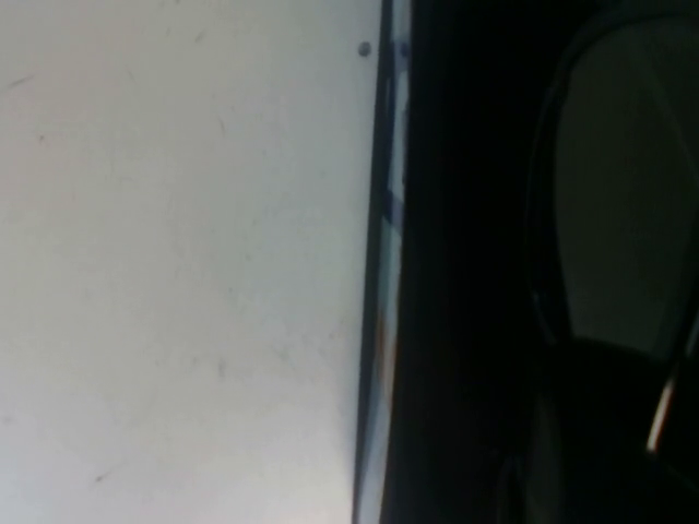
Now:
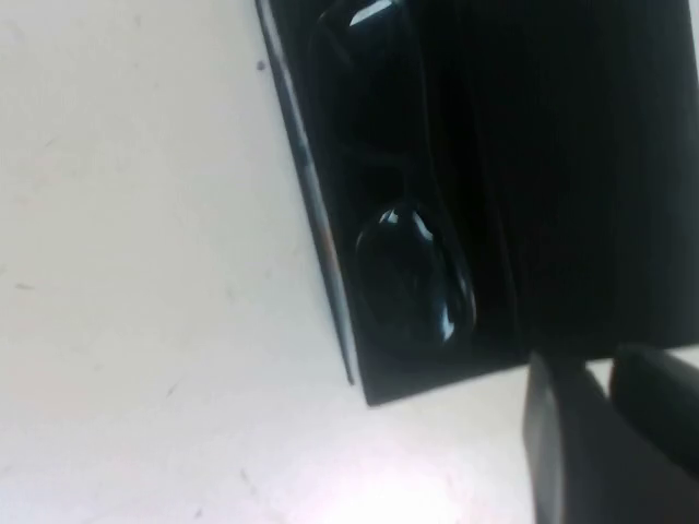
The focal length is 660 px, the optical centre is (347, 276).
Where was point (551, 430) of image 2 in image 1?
on the gripper
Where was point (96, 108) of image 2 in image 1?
[99, 49]
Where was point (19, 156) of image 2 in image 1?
out of view
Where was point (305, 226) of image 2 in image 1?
[357, 304]
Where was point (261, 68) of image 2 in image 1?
[363, 56]
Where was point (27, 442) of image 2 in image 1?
out of view
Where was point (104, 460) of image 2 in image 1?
out of view
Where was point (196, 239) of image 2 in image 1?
[195, 279]
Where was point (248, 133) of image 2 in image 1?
[315, 149]
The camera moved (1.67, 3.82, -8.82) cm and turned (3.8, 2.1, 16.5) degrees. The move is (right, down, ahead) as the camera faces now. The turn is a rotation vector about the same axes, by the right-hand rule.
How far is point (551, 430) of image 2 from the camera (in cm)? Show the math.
Same point in image 1: it moves with the camera, so can't triangulate
Estimated depth: about 8.7 cm
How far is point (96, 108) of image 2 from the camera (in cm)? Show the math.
Same point in image 1: (99, 49)
Lens distortion: small
Without the rotation = (99, 49) rotated by (-3.8, -2.1, -16.5) degrees = (27, 176)
Shift in x = 27 - 96 = -69 px
Pixels from centre = 27 - 347 = -320 px
Depth = (focal length * move right - pixels from centre * move ahead) / shift = (660 * 1.67 - (-320) * (-8.82)) / (-69) = (1102.2 - 2822.4) / (-69) = -1720.2 / (-69) = 24.9 cm
